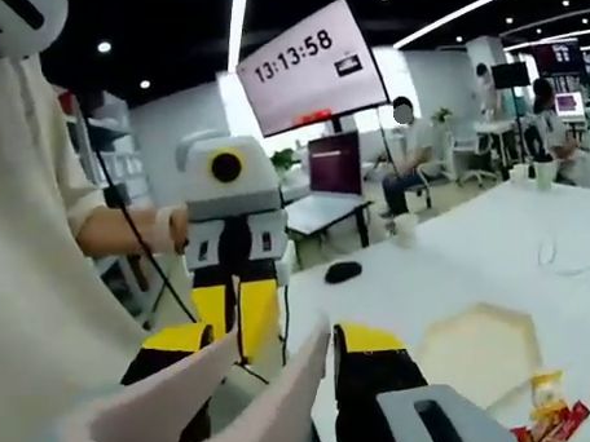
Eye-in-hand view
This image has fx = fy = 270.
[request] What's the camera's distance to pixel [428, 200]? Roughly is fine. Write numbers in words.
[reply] ten feet
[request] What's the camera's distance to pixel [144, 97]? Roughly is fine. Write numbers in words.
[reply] thirteen feet
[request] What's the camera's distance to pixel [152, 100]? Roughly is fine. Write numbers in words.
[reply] thirteen feet
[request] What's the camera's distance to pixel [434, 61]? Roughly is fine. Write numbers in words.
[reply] fifteen feet
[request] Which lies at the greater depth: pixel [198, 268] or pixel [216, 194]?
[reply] pixel [216, 194]
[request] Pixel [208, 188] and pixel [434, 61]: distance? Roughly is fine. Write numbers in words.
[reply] twenty-one feet
